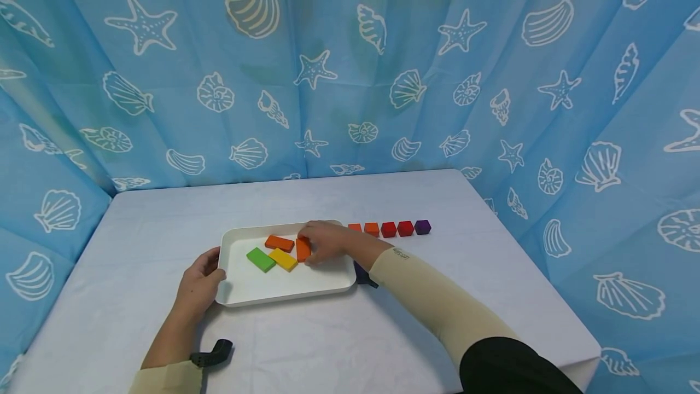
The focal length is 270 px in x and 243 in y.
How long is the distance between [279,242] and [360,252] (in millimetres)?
217

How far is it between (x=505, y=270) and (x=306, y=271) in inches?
17.98

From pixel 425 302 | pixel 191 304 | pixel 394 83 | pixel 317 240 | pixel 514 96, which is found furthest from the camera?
pixel 514 96

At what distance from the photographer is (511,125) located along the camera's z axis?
0.75 m

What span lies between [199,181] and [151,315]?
384 millimetres

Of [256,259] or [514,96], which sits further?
[514,96]

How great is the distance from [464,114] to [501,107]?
0.10 m

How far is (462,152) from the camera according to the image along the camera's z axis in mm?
861

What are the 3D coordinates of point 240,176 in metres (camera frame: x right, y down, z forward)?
(-0.295, -0.067, 0.769)

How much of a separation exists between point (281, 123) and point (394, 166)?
1.202 ft

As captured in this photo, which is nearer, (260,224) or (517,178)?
(260,224)

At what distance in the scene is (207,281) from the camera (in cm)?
47.7

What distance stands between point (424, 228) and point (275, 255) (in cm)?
36.5

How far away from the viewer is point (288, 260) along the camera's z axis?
585mm

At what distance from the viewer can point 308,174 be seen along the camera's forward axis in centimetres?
80.1

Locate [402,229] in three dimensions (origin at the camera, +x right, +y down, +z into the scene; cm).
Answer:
(14.5, 8.7, 67.3)

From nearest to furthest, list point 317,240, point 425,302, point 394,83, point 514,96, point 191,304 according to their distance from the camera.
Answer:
point 425,302
point 191,304
point 317,240
point 394,83
point 514,96

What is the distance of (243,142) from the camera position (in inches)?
26.83

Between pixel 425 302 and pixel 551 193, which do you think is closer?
pixel 425 302

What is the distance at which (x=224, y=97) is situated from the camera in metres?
0.59

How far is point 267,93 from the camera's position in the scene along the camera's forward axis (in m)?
0.60

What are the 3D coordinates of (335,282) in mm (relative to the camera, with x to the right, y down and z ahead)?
(-18, 195, 563)

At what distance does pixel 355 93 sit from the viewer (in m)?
0.63
